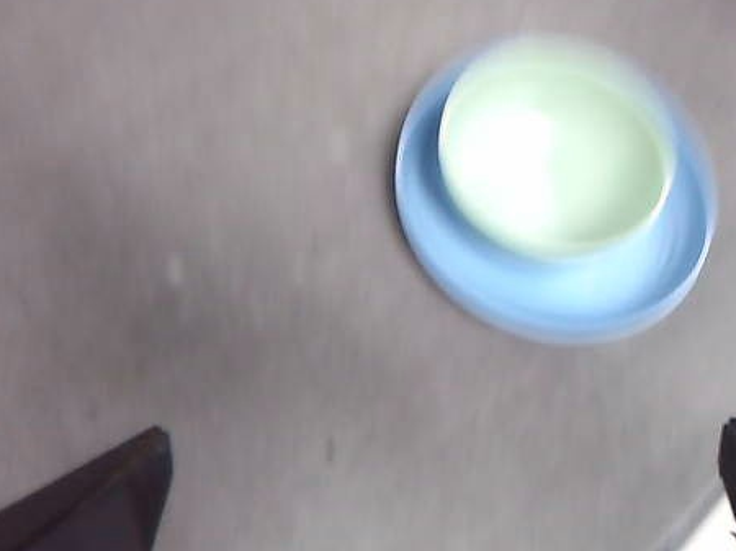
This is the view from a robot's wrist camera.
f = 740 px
gap fingertips the blue plate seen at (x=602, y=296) = 0.353 metres
the green bowl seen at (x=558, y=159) L/R of the jaws = Right
forward gap from the gripper tips along the gripper's axis to the green bowl = 0.398 metres
